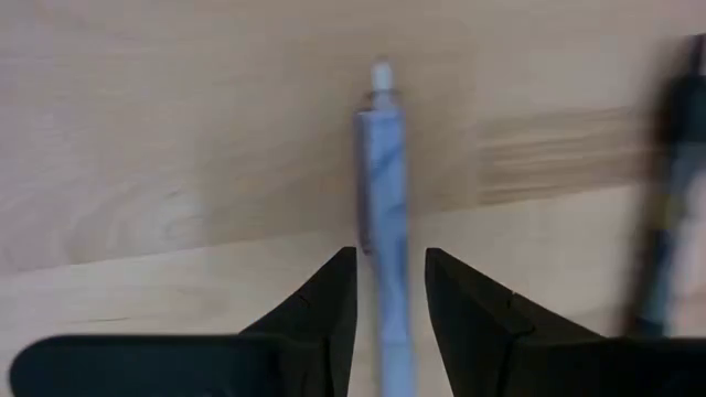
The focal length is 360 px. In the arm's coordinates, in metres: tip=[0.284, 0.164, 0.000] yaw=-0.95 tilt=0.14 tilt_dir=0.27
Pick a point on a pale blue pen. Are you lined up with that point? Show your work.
Pale blue pen: at (380, 189)
Spot straight below the gripper: (387, 256)
Error right in the image ≈ -0.003 m
Error up in the image ≈ 0.022 m
Image right, in the arm's axes = (cos(yaw), sin(yaw)) = (cos(-0.95), sin(-0.95)) = (0.582, -0.813)
Image up, in the arm's axes = (-sin(yaw), cos(yaw)) = (0.813, 0.582)
Move = error right × image right + error up × image up = -0.003 × (0.582, -0.813) + 0.022 × (0.813, 0.582) = (0.016, 0.015) m
Goal = tip + move = (0.284, 0.164) + (0.016, 0.015) = (0.300, 0.179) m
Length of the move = √(0.016² + 0.015²) = 0.022 m
Lined up (within 0.02 m)? 0.022 ≥ 0.02, so no
